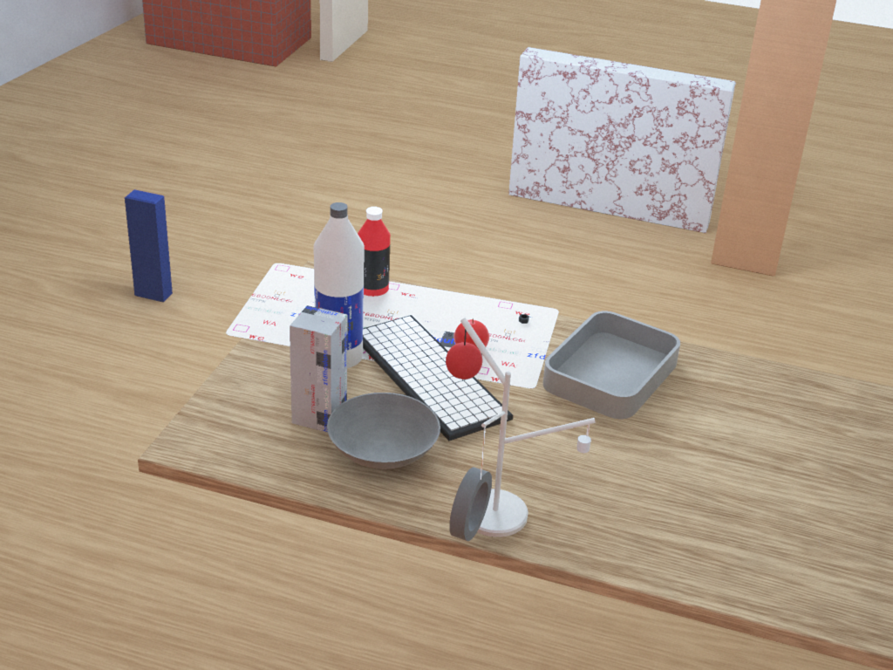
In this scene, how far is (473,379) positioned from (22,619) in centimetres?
121.8

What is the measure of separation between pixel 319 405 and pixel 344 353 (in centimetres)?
9.6

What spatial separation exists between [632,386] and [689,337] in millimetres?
1577

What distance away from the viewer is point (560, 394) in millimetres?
2264

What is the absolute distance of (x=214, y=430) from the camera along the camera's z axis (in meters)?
2.141

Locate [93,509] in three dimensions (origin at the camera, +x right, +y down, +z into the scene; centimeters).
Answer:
(-85.5, 42.2, 306.5)

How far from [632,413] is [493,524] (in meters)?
0.403

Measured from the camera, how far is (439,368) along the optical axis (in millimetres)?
2298

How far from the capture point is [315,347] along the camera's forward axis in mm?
2061

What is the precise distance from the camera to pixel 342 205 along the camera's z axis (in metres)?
2.173

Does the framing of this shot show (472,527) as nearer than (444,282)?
Yes

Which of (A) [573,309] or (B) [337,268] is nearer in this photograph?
(B) [337,268]

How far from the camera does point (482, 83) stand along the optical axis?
5387 mm

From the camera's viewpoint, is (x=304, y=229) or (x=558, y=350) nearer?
(x=558, y=350)

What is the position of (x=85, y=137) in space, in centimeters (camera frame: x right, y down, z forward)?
(-135.9, -74.4, 476.7)

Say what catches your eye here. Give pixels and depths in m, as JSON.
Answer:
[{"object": "tray", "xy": [611, 364], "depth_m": 2.357}, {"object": "box", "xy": [317, 365], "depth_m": 2.080}]

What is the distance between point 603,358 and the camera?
2372mm

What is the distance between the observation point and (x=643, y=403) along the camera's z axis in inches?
88.94
